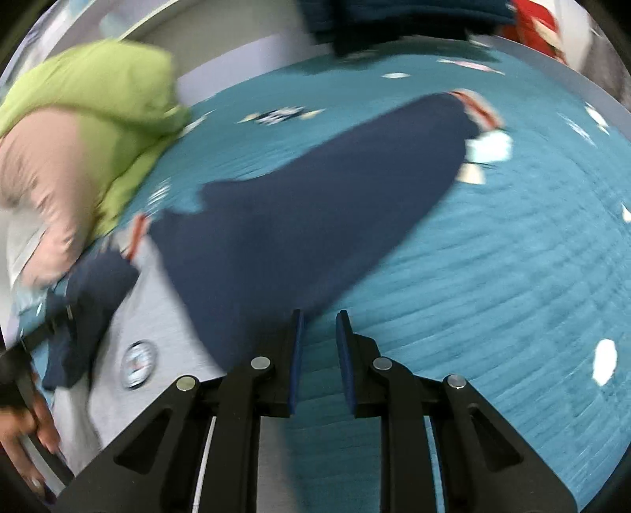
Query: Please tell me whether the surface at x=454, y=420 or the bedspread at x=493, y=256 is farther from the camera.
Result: The bedspread at x=493, y=256
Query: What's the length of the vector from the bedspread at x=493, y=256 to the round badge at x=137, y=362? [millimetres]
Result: ~333 mm
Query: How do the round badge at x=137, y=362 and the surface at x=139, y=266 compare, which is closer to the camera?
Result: The round badge at x=137, y=362
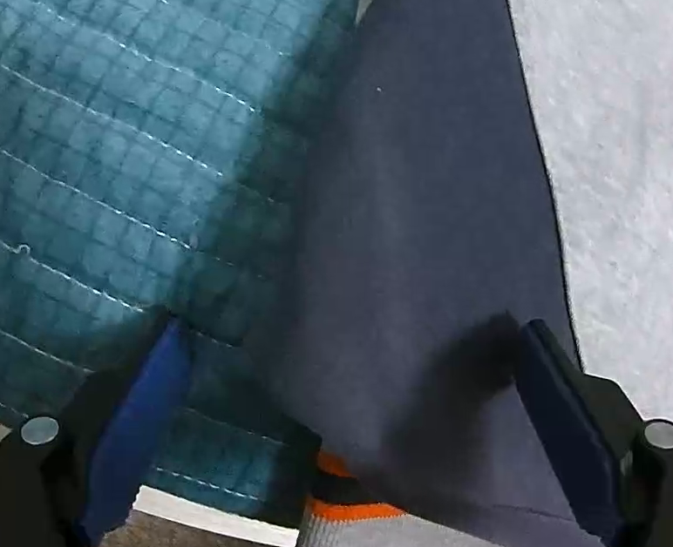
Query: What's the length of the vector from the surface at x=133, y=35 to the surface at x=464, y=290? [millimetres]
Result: ~105 mm
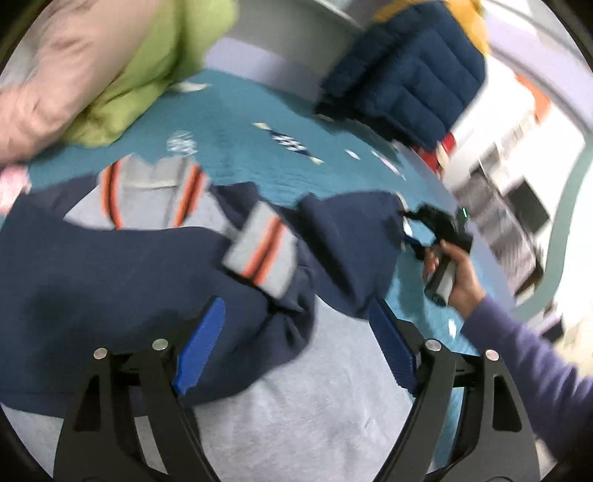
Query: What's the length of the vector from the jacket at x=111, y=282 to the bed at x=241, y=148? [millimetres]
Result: ~290 mm
